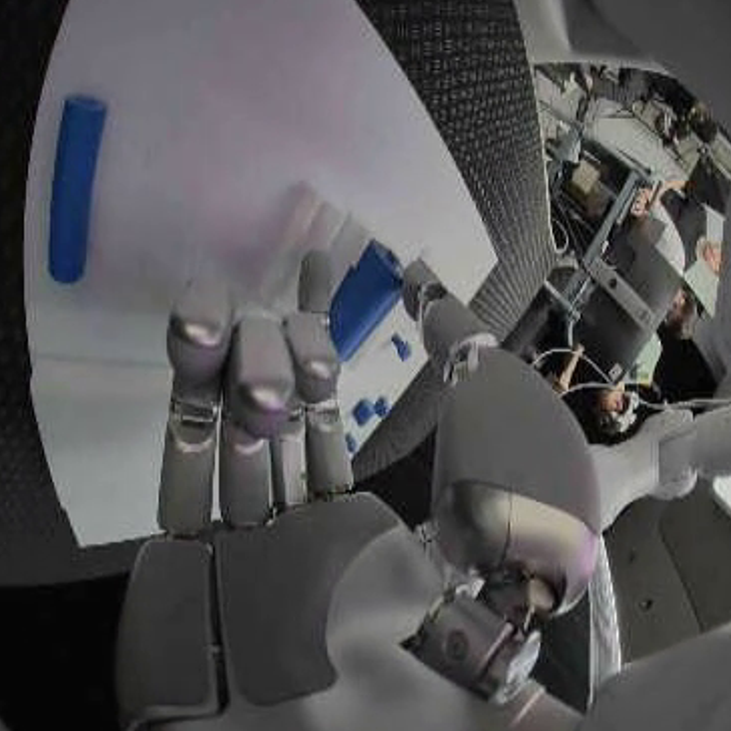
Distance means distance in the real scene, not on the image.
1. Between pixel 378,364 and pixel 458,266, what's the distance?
Approx. 11 cm
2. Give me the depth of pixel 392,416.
Approx. 44 cm
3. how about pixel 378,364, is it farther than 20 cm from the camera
Yes
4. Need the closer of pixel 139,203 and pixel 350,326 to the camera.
Pixel 139,203
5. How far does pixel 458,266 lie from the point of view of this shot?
Approx. 25 cm
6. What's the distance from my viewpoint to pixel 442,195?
Approx. 17 cm
